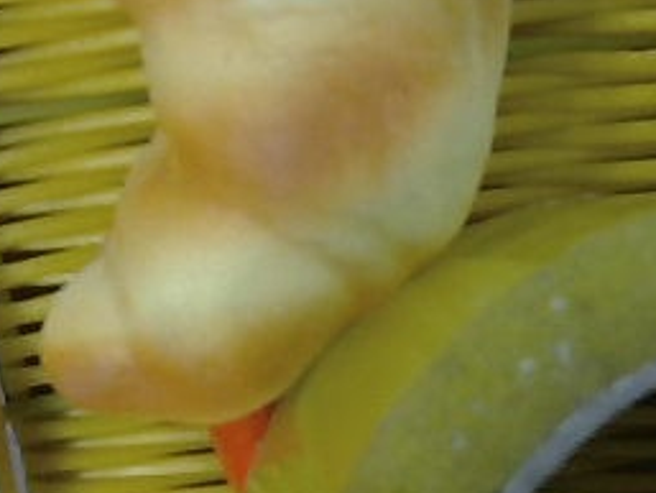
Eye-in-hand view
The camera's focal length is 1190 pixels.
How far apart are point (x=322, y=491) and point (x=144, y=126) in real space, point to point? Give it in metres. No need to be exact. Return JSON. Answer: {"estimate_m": 0.07}
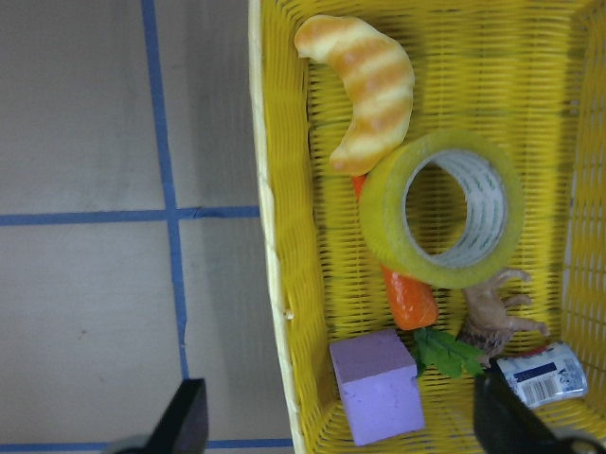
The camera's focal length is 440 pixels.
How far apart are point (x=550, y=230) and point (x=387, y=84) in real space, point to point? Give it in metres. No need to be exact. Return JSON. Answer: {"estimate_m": 0.19}
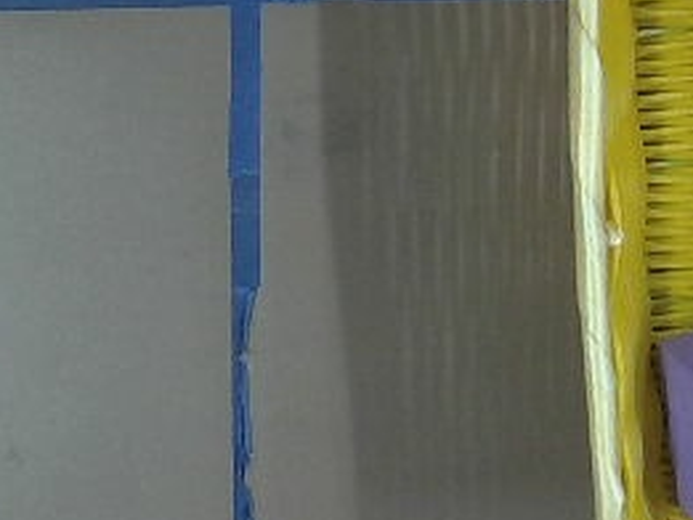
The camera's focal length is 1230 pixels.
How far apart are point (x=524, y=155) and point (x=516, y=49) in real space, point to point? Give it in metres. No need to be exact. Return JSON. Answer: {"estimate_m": 0.04}
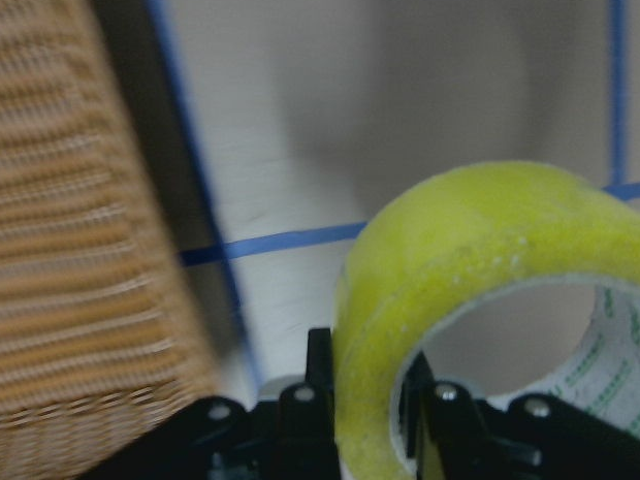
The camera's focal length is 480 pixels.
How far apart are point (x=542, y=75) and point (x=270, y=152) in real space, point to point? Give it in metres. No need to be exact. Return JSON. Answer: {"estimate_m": 0.16}
